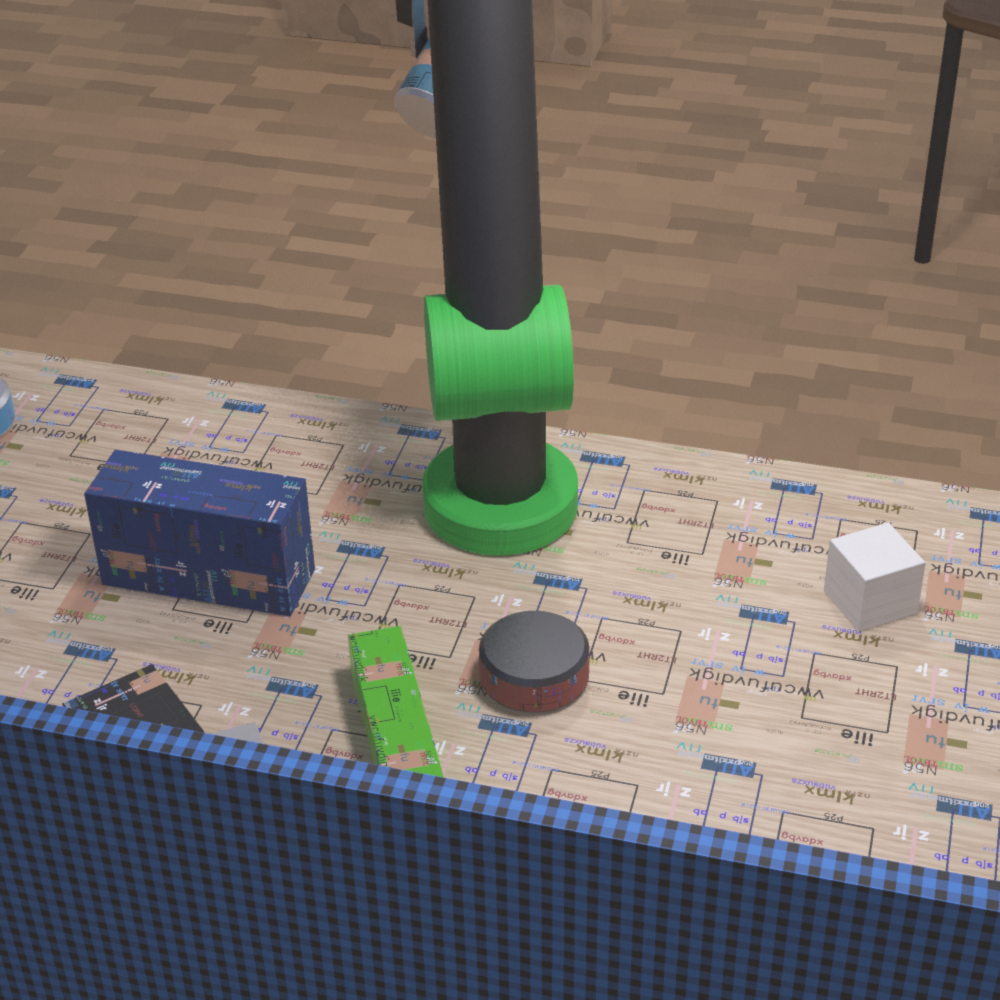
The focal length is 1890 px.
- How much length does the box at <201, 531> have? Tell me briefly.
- Roughly 0.18 m.
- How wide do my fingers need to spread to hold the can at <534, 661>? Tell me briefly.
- Close to 0.08 m.
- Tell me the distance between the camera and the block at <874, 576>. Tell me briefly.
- It's about 1.47 m away.
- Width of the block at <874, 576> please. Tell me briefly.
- Best guess: 0.09 m.
